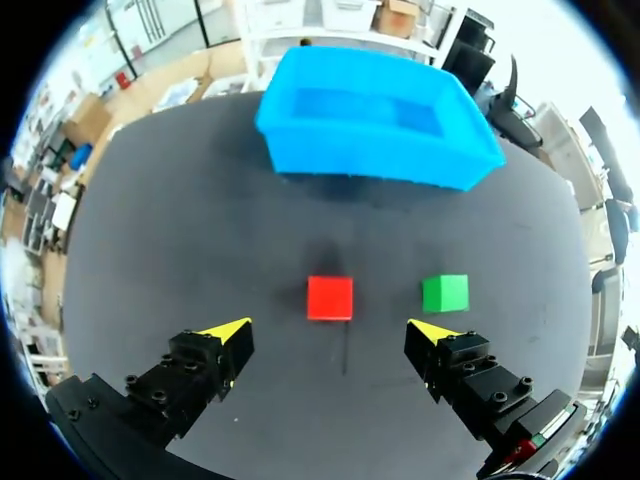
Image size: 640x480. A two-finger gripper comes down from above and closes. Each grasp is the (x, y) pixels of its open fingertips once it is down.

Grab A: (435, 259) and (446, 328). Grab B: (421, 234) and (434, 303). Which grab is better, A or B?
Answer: A

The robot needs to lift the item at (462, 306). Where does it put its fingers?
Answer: [[413, 319], [462, 272]]

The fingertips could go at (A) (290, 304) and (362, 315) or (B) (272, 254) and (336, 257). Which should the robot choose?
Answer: A

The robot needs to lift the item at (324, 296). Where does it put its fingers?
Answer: [[294, 298], [360, 299]]

